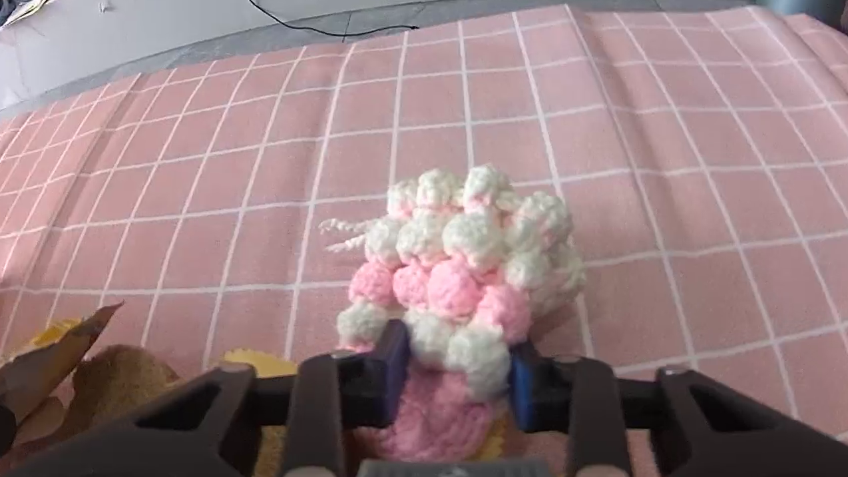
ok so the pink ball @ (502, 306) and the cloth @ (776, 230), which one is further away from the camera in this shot the cloth
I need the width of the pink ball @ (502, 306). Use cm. 1.5 centimetres
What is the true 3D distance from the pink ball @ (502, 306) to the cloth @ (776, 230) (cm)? 15.5 centimetres
